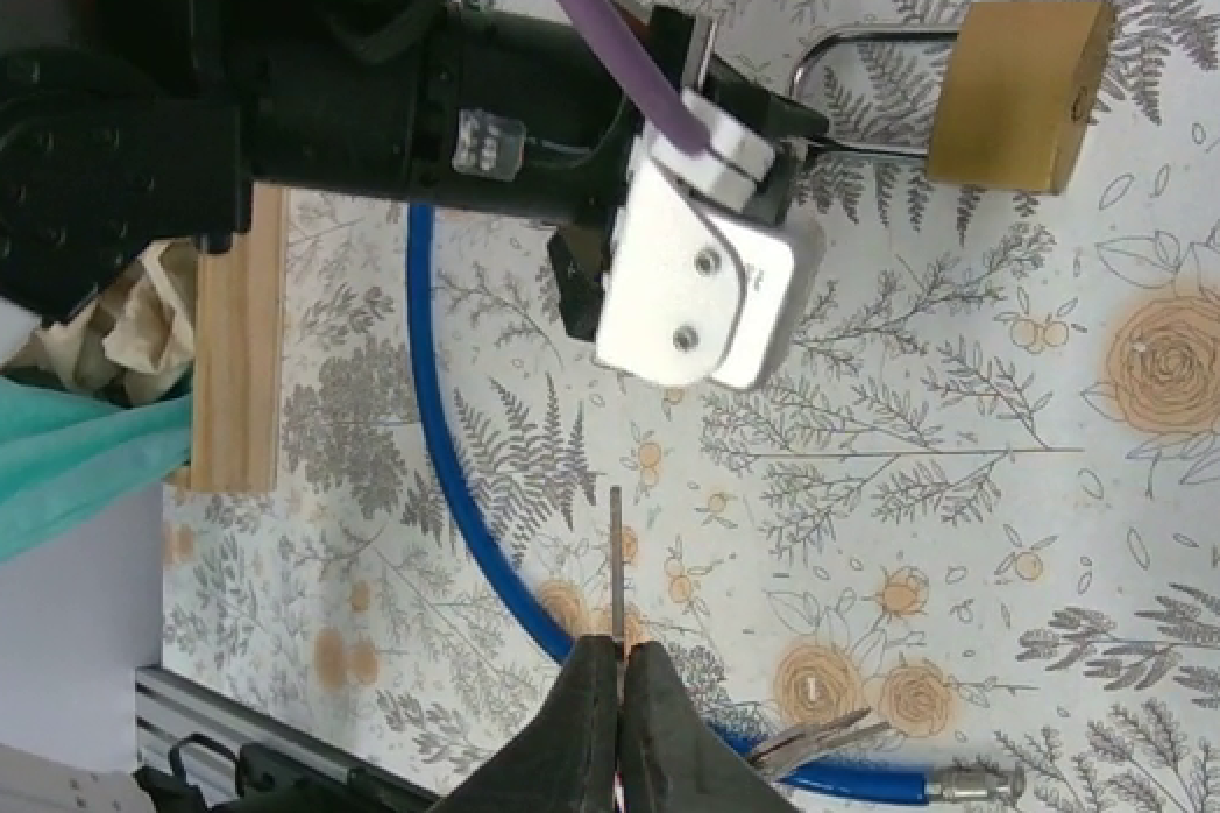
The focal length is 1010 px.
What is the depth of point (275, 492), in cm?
67.5
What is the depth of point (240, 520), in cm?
70.8
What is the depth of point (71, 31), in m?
0.207
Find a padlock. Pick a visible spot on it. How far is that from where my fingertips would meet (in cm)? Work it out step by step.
Where the fingertips would meet: pixel (625, 660), depth ≈ 14.9 cm
Padlock: pixel (1030, 45), depth ≈ 31.1 cm
Ahead = object depth - fingertip depth = 31.1 - 14.9 = 16.2 cm
Right of the fingertips ≈ 12.5 cm
Down from the fingertips ≈ -17.1 cm
Straight-line distance = √(ahead² + right² + down²) = √(16.2² + 12.5² + (-17.1)²) = 26.7 cm
